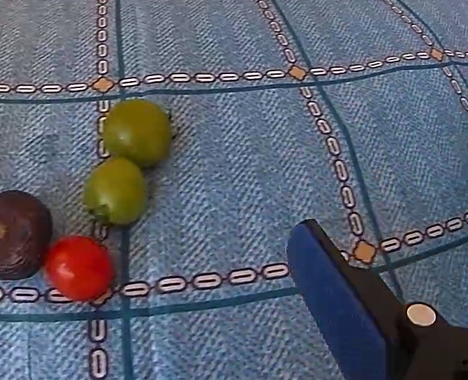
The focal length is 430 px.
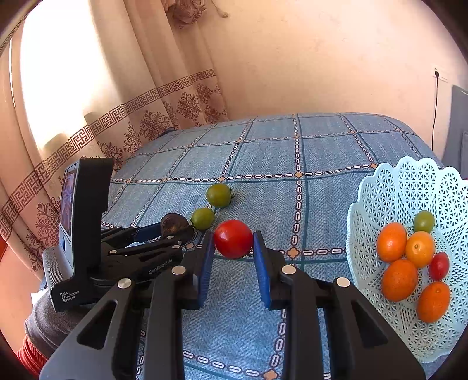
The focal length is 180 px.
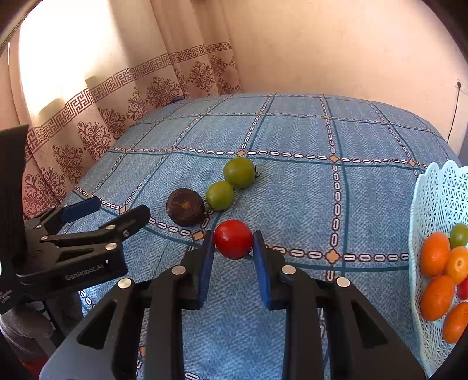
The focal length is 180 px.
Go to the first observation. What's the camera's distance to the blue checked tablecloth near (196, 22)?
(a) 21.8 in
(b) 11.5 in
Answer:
(b) 11.5 in
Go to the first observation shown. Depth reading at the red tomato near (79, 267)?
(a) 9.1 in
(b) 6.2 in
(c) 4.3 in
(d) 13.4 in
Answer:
(b) 6.2 in
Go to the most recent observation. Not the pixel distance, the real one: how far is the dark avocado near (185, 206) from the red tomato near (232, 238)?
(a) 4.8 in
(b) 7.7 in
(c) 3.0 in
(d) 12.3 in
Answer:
(c) 3.0 in
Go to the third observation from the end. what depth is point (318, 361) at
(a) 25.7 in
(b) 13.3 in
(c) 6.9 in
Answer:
(c) 6.9 in
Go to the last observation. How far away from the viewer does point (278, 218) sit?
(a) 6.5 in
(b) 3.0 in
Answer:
(a) 6.5 in
